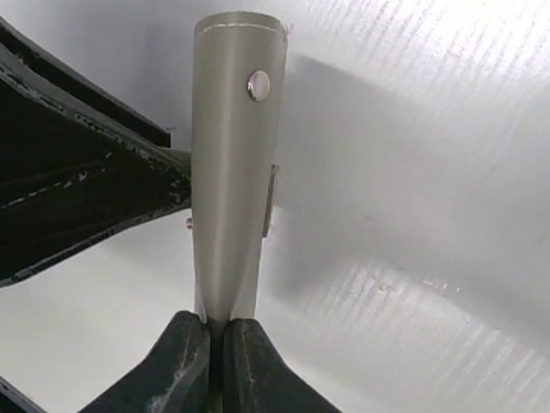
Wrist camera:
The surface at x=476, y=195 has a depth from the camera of 0.218 metres.
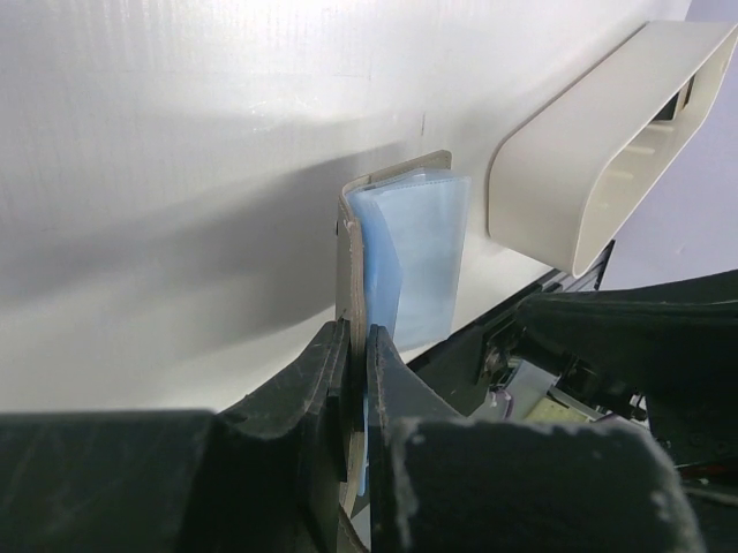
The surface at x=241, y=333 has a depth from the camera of 0.227 metres.
